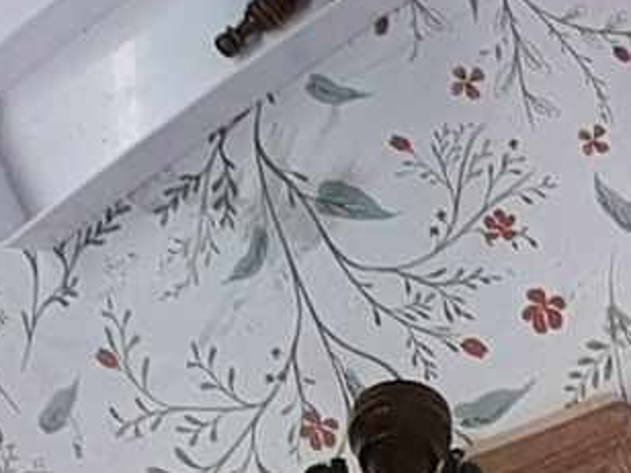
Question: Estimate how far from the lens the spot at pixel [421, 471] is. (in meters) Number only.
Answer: 0.099

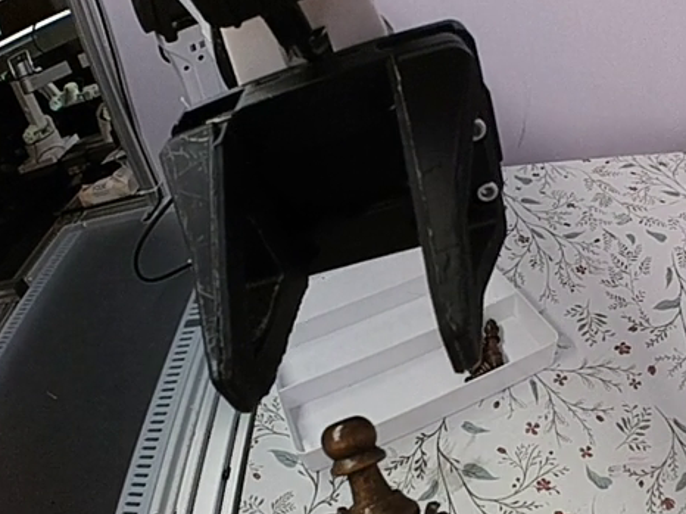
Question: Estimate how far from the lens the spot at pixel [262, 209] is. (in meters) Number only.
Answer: 0.149

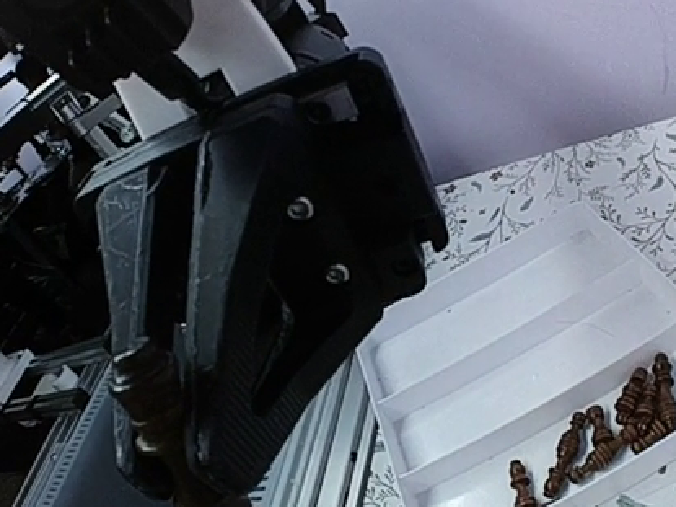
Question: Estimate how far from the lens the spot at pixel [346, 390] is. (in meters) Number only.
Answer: 0.533

